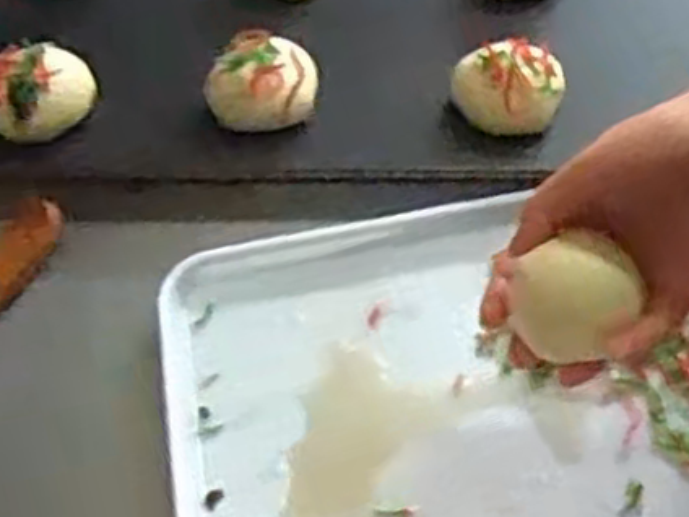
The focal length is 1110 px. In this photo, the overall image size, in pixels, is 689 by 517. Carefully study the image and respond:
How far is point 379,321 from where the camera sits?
2.154 feet

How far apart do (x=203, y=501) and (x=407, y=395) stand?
0.407ft

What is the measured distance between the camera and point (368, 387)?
639 millimetres

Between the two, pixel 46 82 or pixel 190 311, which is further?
pixel 46 82

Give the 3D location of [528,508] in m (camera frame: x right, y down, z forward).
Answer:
(0.099, 0.134, 0.593)

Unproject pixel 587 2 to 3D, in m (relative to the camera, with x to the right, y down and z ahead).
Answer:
(0.204, -0.215, 0.915)

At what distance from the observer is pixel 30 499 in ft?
2.236

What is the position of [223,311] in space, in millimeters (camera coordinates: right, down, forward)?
(-71, 31, 670)

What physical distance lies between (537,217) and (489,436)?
6.21 inches

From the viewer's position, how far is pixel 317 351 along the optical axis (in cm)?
65.2

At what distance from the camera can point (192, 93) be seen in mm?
871

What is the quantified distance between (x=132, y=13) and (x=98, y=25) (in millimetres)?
26

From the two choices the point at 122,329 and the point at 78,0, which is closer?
the point at 122,329

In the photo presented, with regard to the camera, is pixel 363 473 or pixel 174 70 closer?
pixel 363 473

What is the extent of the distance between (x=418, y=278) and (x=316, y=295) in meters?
0.062

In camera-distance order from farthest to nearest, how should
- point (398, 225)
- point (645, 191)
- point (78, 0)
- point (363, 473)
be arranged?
point (78, 0) → point (398, 225) → point (363, 473) → point (645, 191)

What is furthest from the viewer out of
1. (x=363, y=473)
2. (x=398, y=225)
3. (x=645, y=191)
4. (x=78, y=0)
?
(x=78, y=0)

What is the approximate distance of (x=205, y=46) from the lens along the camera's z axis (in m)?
0.866

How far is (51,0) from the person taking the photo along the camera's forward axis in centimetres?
81.8

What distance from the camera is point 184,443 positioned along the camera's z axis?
627mm

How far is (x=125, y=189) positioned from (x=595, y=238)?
34.1 cm

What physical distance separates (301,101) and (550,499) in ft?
0.972

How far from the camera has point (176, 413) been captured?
2.088ft
